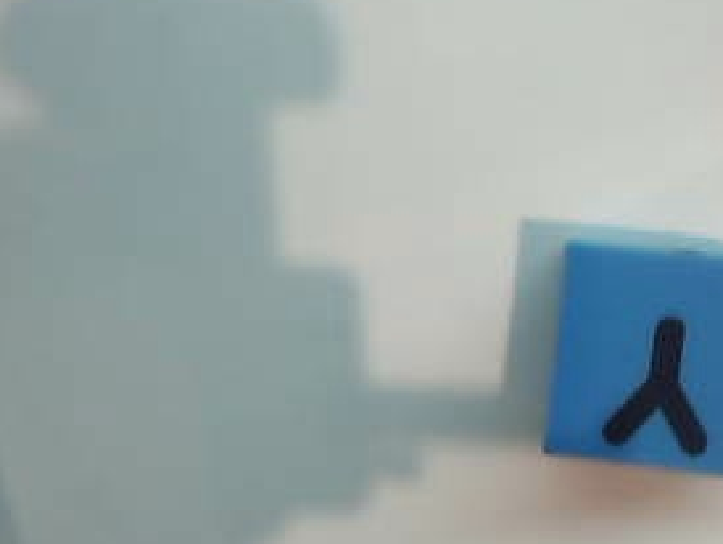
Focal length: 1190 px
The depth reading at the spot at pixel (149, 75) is 0.34 m.
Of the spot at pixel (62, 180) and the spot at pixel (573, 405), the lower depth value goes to the spot at pixel (573, 405).
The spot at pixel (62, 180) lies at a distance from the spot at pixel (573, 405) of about 0.16 m.
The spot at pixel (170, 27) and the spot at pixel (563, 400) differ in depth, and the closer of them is the spot at pixel (563, 400).
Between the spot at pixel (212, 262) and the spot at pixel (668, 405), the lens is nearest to the spot at pixel (668, 405).
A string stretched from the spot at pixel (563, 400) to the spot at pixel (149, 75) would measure 0.15 m.
